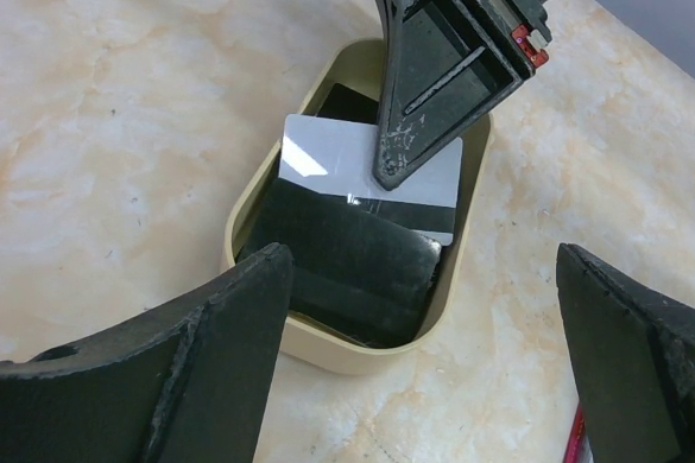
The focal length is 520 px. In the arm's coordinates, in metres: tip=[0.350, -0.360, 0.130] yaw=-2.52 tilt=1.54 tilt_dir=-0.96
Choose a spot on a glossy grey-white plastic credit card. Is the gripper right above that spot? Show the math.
Glossy grey-white plastic credit card: pixel (318, 153)
Going straight down, the gripper lands at: (358, 350)
Error right in the picture ≈ -0.030 m
Error up in the picture ≈ 0.085 m
Picture right, in the arm's axes = (cos(yaw), sin(yaw)) = (cos(-2.52), sin(-2.52)) = (-0.813, -0.582)
Picture up, in the arm's axes = (-sin(yaw), cos(yaw)) = (0.582, -0.813)
Move = error right × picture right + error up × picture up = -0.030 × (-0.813, -0.582) + 0.085 × (0.582, -0.813) = (0.074, -0.052) m
Target = tip + move = (0.350, -0.360) + (0.074, -0.052) = (0.424, -0.412) m
Length of the move = √(0.074² + (-0.052)²) = 0.090 m
Lined up (within 0.02 m)? 0.090 ≥ 0.02, so no
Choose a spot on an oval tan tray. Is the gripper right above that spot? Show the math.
Oval tan tray: pixel (247, 208)
Going straight down, the gripper lands at: (358, 350)
Error right in the picture ≈ -0.055 m
Error up in the picture ≈ 0.054 m
Picture right, in the arm's axes = (cos(yaw), sin(yaw)) = (cos(-2.52), sin(-2.52)) = (-0.813, -0.582)
Picture up, in the arm's axes = (-sin(yaw), cos(yaw)) = (0.582, -0.813)
Move = error right × picture right + error up × picture up = -0.055 × (-0.813, -0.582) + 0.054 × (0.582, -0.813) = (0.076, -0.012) m
Target = tip + move = (0.350, -0.360) + (0.076, -0.012) = (0.426, -0.372) m
Length of the move = √(0.076² + (-0.012)²) = 0.077 m
Lined up (within 0.02 m)? 0.077 ≥ 0.02, so no
